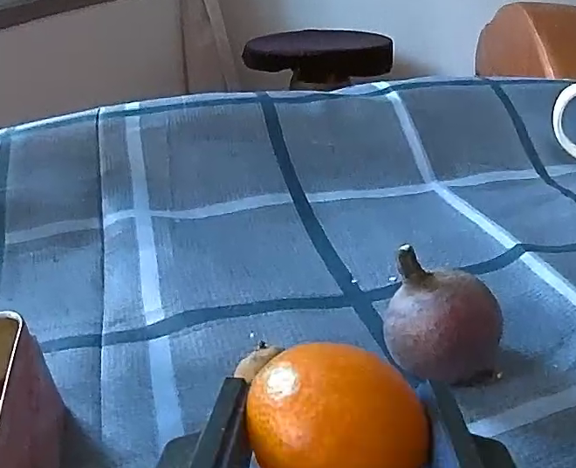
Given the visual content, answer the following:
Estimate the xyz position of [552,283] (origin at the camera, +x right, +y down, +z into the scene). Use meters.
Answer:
(0.140, 0.025, 0.259)

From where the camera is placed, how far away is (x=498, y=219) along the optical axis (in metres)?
0.330

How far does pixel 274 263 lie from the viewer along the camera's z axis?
0.981 feet

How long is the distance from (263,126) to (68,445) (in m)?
0.267

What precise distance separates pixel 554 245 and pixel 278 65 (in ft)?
6.049

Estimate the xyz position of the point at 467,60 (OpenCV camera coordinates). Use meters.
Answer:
(0.826, -0.818, 2.322)

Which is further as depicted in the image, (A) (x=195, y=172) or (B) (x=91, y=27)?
(B) (x=91, y=27)

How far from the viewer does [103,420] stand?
204 millimetres

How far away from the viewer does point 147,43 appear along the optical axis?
2.072 m

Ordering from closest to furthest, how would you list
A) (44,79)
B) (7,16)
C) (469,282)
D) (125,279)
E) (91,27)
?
(469,282) → (125,279) → (7,16) → (44,79) → (91,27)

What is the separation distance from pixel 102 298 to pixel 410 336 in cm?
16.7

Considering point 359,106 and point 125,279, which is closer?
point 125,279

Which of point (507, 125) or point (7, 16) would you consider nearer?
point (507, 125)

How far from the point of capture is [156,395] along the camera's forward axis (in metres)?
0.216

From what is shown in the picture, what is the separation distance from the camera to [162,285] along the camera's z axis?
27.8 centimetres

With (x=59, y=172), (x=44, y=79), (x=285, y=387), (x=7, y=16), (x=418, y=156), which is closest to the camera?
(x=285, y=387)

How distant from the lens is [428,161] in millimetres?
393

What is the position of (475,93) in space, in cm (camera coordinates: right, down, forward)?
(15.8, -12.1, 42.7)

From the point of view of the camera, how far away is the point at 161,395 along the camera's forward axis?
21.6 centimetres

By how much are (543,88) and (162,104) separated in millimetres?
334

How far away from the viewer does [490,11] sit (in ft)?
7.137

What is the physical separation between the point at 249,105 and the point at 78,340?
22.5 cm

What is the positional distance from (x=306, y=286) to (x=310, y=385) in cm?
18.3
